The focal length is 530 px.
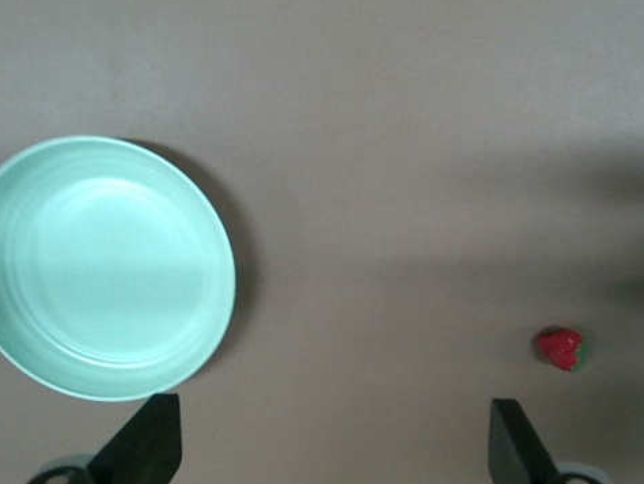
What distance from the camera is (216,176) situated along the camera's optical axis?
1.312 feet

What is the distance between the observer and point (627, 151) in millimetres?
369

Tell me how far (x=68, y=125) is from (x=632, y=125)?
0.416 m

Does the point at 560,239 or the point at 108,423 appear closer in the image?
the point at 560,239

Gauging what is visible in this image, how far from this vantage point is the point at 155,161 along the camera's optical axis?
14.83 inches

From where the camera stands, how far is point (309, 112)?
0.384 meters

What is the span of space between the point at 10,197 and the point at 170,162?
11.9cm

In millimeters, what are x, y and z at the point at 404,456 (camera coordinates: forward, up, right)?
(437, -178, 69)

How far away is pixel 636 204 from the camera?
37.7 cm

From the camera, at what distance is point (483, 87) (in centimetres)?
36.9

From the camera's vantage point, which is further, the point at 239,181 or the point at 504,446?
the point at 239,181

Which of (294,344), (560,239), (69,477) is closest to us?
(69,477)

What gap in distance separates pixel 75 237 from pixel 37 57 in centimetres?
13.3

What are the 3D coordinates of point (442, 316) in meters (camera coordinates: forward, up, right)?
(0.409, -0.058, 0.095)

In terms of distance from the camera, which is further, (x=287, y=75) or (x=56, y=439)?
(x=56, y=439)

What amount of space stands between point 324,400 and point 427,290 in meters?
0.124

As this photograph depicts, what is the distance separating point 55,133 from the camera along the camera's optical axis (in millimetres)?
405

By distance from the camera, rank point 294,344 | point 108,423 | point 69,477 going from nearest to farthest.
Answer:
point 69,477
point 294,344
point 108,423

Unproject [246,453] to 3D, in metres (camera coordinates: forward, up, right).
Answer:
(0.448, -0.175, -0.061)

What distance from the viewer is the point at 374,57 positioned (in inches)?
14.64

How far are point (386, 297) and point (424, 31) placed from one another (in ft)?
0.650

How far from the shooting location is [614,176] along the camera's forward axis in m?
0.374

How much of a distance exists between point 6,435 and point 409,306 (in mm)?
351
